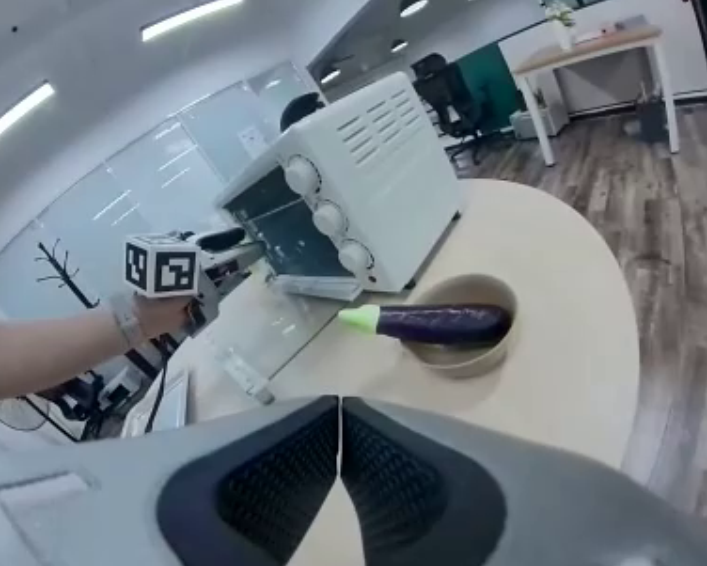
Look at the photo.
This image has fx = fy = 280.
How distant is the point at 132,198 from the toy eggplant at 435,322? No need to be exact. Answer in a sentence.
They're about 4.0 m apart.
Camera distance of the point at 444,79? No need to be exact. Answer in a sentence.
It's about 2.2 m away.
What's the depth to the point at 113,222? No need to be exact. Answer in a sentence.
It's about 2.7 m away.
